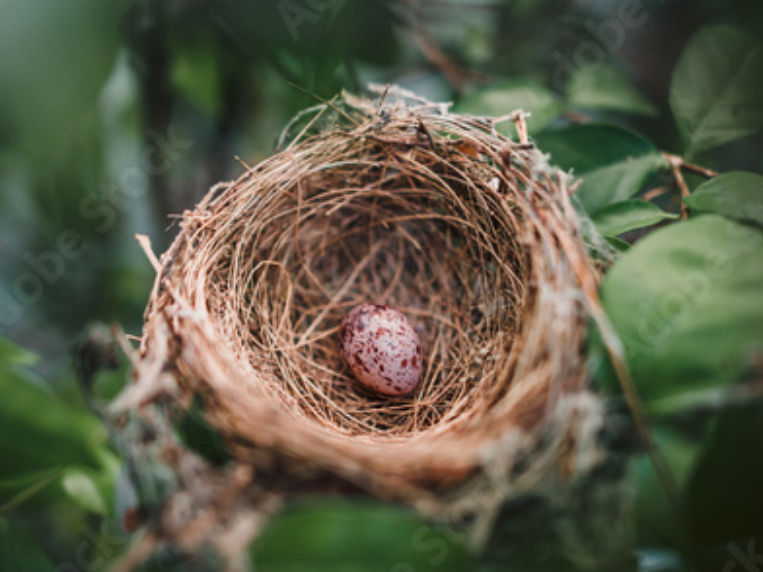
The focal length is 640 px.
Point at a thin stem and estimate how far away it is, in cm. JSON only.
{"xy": [680, 179], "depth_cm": 14.3}
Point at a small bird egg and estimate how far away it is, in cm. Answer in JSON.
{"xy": [382, 349], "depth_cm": 15.9}
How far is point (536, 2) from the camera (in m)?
0.191
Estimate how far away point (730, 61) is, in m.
0.145
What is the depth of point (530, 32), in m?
0.195
